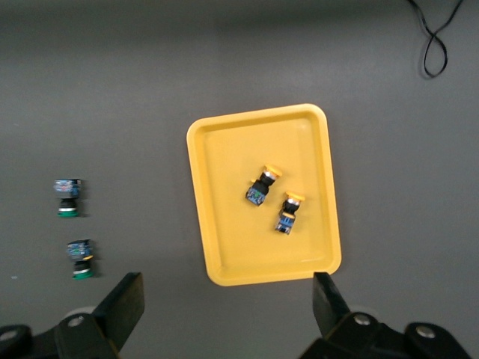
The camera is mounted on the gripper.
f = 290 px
What's the actual width across the yellow tray? A rough figure will do.
10 inches
